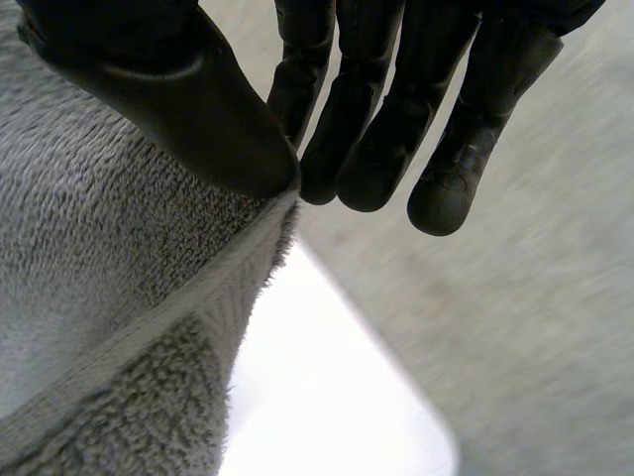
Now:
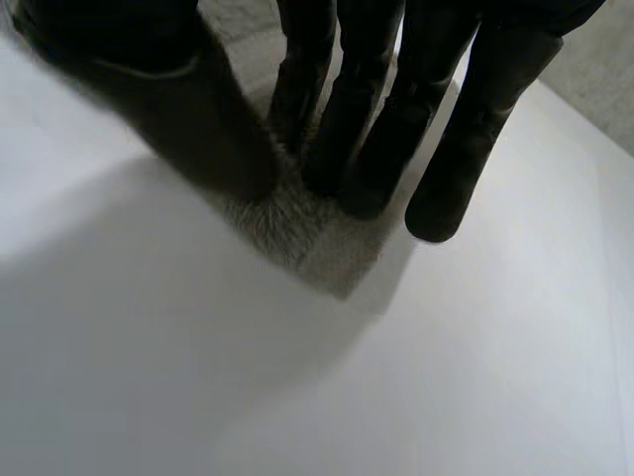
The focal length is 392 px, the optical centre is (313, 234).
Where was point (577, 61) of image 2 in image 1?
[408, 349]
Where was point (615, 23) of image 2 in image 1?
[429, 334]
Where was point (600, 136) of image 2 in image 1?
[418, 407]
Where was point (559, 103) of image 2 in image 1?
[392, 378]
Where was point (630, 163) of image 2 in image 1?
[432, 435]
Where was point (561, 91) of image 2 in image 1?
[398, 364]
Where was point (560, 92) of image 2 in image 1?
[398, 364]
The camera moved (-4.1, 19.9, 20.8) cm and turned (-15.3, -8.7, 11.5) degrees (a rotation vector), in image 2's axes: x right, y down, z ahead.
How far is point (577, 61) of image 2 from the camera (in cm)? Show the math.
Same point in image 1: (408, 349)
Lens distortion: small
With the camera's turn undone = (408, 349) rotated by (15.3, 8.7, -11.5) degrees = (481, 217)
Disparity in y = 217 - 61 = 156 px
Pixels from centre = 217 - 234 = -17 px
Depth = (focal length · move down - pixels from centre · move ahead) / disparity = (392 · 19.9 - (-17) · 20.8) / 156 = (7800.8 - (-353.6)) / 156 = 8154.4 / 156 = 52.3 cm
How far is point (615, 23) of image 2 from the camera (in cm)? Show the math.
Same point in image 1: (429, 334)
Lens distortion: small
With the camera's turn undone = (429, 334) rotated by (15.3, 8.7, -11.5) degrees = (502, 199)
Disparity in y = 199 - 23 = 176 px
Pixels from centre = 199 - 234 = -35 px
Depth = (focal length · move down - pixels from centre · move ahead) / disparity = (392 · 19.9 - (-35) · 20.8) / 176 = (7800.8 - (-728)) / 176 = 8528.8 / 176 = 48.5 cm
